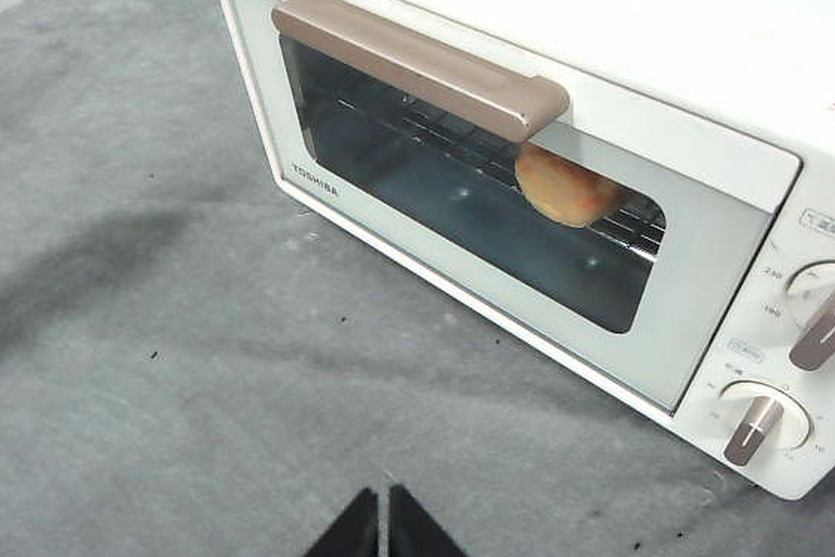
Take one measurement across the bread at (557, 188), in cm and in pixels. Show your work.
Physical size ≈ 4.9 cm
Endpoints: (515, 169), (611, 214)
Apparent size = √((611 - 515)² + (214 - 169)²) = 106 px
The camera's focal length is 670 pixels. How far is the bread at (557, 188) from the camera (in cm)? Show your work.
Depth = focal length · physical size / apparent size = 670 · 4.9 / 106 = 31.0 cm
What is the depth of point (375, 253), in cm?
46.9
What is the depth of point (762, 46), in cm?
22.8
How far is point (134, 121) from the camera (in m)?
0.580
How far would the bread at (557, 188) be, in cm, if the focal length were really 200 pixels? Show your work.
Depth = focal length · physical size / apparent size = 200 · 4.9 / 106 = 9.2 cm
